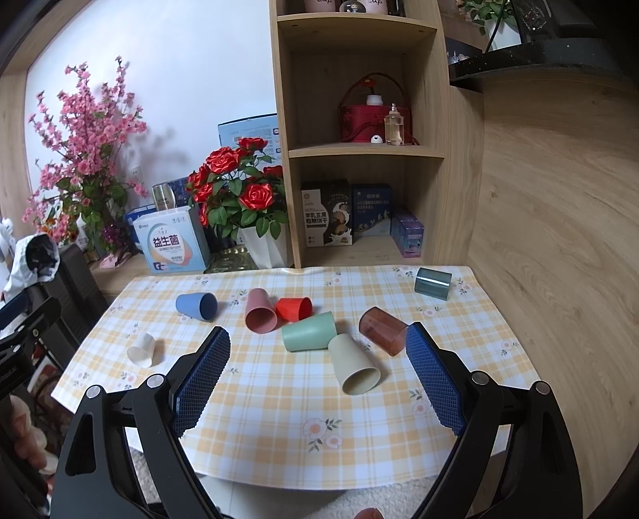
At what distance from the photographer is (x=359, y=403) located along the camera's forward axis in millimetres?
378

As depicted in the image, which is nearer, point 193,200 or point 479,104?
point 479,104

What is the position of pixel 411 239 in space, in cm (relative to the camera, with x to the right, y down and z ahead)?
(32.5, -8.6, 79.2)

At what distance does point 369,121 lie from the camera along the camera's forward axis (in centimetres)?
68.4

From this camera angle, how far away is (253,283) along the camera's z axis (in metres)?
0.72

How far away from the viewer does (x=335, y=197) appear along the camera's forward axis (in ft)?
2.75

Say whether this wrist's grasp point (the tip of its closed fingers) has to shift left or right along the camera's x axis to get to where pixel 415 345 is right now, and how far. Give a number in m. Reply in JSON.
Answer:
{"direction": "right", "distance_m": 0.044}

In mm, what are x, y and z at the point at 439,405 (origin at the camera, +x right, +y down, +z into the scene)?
(46, 52, 73)

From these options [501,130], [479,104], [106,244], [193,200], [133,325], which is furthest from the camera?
[106,244]

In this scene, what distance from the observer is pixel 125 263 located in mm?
981

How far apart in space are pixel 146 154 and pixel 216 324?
934mm

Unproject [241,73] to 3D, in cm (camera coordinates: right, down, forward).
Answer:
(-29.2, -75.8, 72.7)

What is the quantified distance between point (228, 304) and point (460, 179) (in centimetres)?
73.6

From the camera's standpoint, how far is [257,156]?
62.6 cm

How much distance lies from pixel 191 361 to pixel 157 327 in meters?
0.63

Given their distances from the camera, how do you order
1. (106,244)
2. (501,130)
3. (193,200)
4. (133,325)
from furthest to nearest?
(106,244), (193,200), (133,325), (501,130)

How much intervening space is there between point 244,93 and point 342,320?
0.90 meters

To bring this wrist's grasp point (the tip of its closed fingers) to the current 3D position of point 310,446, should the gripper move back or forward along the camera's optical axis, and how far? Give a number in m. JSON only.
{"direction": "forward", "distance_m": 0.185}

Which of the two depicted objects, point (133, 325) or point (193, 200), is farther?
point (193, 200)

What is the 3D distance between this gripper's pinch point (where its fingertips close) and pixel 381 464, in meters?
0.32

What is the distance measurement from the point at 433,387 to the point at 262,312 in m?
0.53

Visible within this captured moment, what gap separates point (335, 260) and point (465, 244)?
1.463 ft

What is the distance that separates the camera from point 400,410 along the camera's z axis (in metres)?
0.35

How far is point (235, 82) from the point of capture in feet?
2.45

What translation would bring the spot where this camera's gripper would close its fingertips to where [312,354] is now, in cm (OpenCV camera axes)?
(-0.8, 14.7, 35.7)

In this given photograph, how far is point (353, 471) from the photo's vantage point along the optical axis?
0.27 meters

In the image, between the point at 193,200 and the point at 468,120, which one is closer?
the point at 468,120
